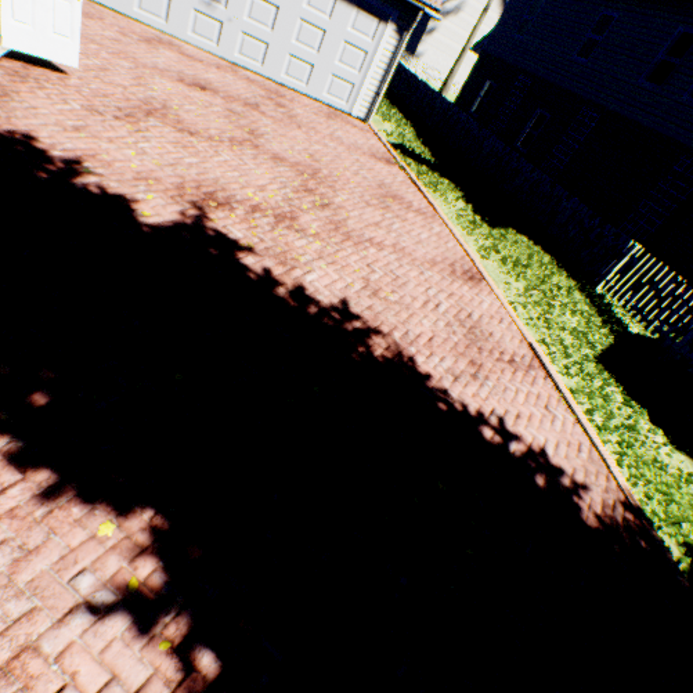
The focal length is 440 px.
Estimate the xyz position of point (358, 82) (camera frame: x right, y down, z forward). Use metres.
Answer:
(0.34, -8.57, 14.98)

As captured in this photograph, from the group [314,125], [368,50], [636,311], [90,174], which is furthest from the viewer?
[368,50]

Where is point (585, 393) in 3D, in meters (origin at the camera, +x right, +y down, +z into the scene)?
(4.20, 0.86, 8.17)

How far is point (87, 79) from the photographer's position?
814 cm

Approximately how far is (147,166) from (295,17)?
381 inches

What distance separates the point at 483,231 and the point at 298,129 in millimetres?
5515

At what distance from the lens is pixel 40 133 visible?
6125 mm

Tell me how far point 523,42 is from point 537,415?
2181cm

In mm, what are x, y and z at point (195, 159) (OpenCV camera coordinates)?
(-2649, -3236, 7705)

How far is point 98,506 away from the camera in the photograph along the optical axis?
3205mm

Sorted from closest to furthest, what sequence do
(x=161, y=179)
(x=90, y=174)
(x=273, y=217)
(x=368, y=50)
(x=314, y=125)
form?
(x=90, y=174), (x=161, y=179), (x=273, y=217), (x=314, y=125), (x=368, y=50)

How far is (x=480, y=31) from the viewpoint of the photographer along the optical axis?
156ft

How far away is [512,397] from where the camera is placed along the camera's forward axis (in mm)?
6942

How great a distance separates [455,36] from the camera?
47.4 m

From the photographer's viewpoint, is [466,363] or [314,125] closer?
[466,363]

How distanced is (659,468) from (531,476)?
323 cm

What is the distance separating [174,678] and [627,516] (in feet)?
19.8

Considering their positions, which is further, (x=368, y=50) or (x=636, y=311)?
(x=368, y=50)

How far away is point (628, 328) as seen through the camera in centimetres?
1137

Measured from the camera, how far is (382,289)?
738cm

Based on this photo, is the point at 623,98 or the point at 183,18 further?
the point at 623,98

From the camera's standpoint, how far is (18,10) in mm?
6855

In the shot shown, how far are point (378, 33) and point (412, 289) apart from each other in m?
10.7
